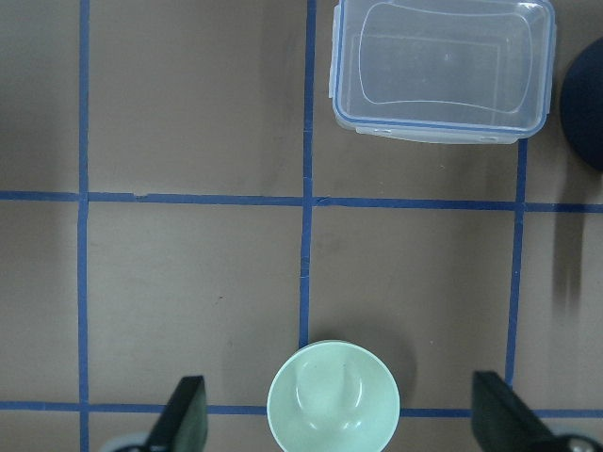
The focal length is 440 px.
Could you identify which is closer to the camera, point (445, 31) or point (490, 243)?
point (445, 31)

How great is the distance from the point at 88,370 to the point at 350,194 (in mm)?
352

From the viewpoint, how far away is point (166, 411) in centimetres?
12.2

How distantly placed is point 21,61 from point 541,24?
53.0cm

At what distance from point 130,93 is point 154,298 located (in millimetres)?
224

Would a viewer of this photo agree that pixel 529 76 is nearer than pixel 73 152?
Yes

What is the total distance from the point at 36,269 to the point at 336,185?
1.122ft

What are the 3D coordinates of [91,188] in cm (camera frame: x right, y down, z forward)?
(-22.9, -4.0, 47.4)

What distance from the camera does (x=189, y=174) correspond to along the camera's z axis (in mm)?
476

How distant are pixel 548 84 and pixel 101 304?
51.0 centimetres

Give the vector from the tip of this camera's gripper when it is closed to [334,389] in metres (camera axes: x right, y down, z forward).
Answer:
(0.023, 0.125, 0.329)

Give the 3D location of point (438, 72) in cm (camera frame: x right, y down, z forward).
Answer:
(13.5, -15.4, 43.7)

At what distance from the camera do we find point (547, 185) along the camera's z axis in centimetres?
48.5

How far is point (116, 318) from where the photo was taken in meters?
0.484

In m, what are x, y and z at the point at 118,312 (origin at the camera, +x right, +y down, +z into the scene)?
(-0.204, 0.095, 0.484)

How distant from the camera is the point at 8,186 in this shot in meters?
0.472

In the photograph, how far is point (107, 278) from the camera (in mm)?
481

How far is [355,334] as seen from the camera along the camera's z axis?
49.2cm

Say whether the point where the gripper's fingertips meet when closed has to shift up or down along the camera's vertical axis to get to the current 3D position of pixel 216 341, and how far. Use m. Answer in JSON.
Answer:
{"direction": "down", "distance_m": 0.071}

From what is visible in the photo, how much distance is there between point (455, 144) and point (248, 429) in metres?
0.393

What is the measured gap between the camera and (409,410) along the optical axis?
498 millimetres

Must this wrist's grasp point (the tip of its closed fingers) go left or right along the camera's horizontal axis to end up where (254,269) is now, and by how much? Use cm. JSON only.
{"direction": "left", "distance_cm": 6.6}

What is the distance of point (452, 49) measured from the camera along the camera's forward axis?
1.437 feet

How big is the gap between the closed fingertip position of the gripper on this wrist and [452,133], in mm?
311

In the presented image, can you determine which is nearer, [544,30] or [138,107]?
[544,30]
